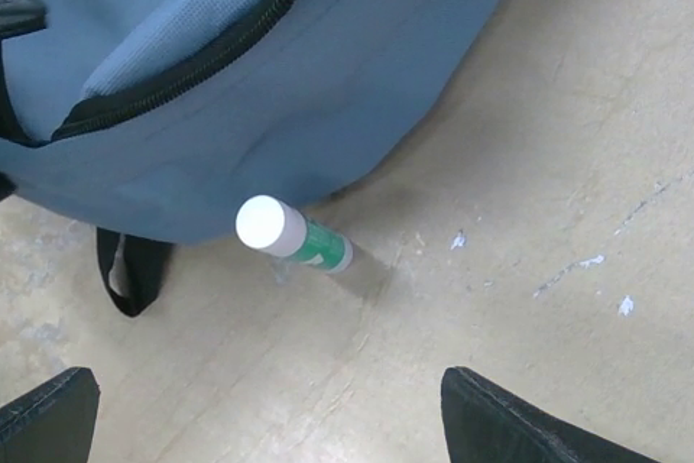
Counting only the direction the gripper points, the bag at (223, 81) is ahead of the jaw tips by 0.11 m.
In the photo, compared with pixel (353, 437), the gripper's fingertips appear higher.
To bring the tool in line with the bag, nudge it left.
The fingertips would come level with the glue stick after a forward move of 0.08 m.
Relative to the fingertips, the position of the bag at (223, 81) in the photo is higher.
